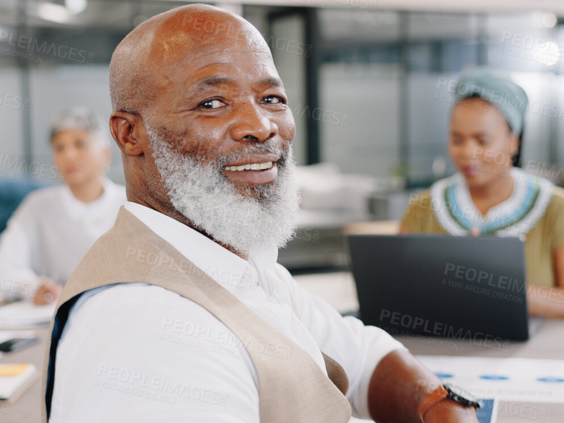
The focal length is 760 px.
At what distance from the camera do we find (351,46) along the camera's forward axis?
29.8 ft

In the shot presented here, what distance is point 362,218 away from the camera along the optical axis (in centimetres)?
763

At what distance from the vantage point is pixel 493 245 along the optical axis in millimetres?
1743

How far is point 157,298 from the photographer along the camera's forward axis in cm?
84

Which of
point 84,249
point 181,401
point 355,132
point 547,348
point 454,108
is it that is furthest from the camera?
point 355,132

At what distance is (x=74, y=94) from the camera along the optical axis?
7662 mm

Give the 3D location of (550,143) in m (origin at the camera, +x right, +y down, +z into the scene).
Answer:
(3.69, -0.94, 10.71)

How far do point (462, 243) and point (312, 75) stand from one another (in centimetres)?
722

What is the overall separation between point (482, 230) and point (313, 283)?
443 centimetres

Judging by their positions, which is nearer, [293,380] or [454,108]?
[293,380]

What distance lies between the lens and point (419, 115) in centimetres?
976

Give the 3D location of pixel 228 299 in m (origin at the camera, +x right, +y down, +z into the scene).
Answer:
(-0.06, 0.11, 0.91)

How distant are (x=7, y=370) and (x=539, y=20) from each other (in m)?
9.69

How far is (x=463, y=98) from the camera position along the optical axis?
95.5 inches

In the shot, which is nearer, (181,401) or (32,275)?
(181,401)

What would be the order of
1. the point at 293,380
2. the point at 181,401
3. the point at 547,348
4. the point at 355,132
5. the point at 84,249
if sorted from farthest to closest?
the point at 355,132, the point at 84,249, the point at 547,348, the point at 293,380, the point at 181,401

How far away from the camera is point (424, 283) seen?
6.03ft

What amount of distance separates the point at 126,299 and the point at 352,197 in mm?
7043

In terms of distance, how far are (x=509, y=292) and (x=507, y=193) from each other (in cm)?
67

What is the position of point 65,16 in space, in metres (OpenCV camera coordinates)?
(-2.15, -1.93, 7.58)

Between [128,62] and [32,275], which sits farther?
[32,275]

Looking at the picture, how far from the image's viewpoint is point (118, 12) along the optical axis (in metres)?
7.71

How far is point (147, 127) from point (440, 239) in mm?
953
